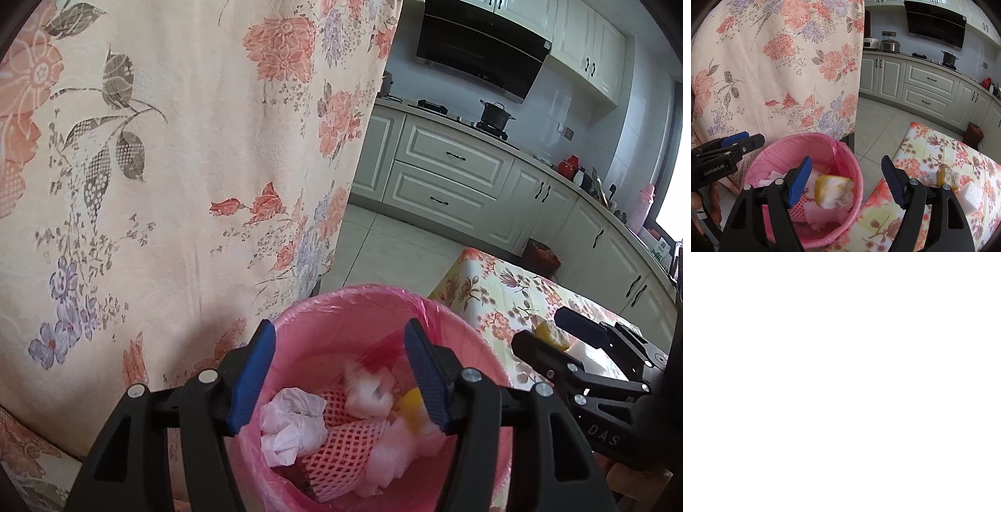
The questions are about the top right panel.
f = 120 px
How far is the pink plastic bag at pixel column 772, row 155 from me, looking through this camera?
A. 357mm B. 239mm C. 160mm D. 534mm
B. 239mm
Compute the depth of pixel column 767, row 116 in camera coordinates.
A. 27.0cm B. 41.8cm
A. 27.0cm
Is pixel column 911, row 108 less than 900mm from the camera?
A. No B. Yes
A. No
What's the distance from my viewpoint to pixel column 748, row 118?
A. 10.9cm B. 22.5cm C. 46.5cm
B. 22.5cm
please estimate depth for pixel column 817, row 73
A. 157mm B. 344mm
B. 344mm
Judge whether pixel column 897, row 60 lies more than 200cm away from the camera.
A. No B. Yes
A. No
